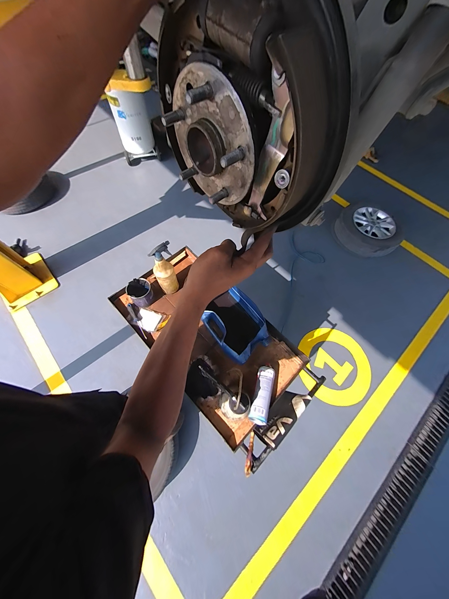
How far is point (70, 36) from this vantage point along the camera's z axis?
0.181 metres

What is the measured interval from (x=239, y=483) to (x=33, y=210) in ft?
9.742

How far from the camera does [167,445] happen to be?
4.126 feet

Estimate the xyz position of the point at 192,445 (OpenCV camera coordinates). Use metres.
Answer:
(-0.217, 0.995, 1.443)

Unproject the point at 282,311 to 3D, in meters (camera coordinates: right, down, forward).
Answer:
(0.531, 0.110, 1.946)

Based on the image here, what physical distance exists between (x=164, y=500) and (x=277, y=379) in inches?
47.30

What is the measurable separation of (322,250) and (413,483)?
1.850m

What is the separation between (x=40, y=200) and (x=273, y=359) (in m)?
2.701

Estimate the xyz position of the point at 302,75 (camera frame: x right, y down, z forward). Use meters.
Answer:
(0.073, -0.208, 0.197)

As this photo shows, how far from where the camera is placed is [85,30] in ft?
0.600

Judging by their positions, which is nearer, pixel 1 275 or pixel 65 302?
pixel 1 275

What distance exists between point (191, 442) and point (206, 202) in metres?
2.237

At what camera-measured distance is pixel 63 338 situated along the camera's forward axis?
180.9cm

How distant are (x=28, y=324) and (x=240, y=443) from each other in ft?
6.496

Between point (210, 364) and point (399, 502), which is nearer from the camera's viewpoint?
point (210, 364)

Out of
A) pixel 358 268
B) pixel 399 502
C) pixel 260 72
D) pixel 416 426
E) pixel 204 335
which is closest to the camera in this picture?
pixel 260 72

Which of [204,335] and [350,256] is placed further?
[350,256]

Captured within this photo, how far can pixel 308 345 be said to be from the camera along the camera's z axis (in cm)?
175.2

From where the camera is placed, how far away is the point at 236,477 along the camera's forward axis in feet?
4.746

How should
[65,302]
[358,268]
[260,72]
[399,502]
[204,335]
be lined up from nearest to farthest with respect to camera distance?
1. [260,72]
2. [204,335]
3. [399,502]
4. [65,302]
5. [358,268]

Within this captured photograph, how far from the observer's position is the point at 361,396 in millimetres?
1542

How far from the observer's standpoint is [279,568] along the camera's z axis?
1.475 metres

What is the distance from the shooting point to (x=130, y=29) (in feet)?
0.665
